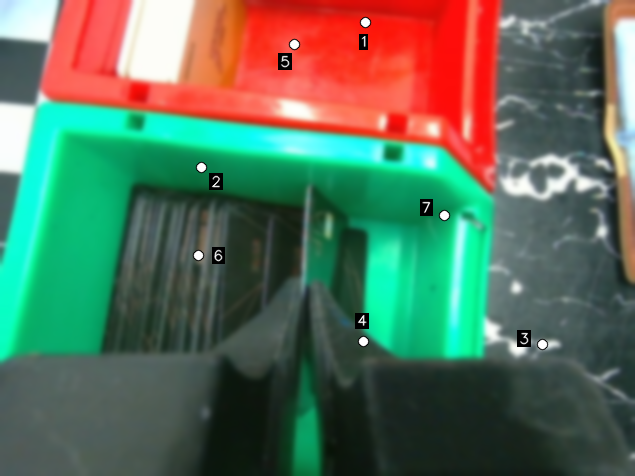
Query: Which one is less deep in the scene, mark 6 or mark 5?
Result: Mark 6.
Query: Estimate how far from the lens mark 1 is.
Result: 22.1cm.
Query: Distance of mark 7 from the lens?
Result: 17.2cm.
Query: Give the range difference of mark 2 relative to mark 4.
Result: 6.4cm.
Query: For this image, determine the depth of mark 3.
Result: 19.9cm.
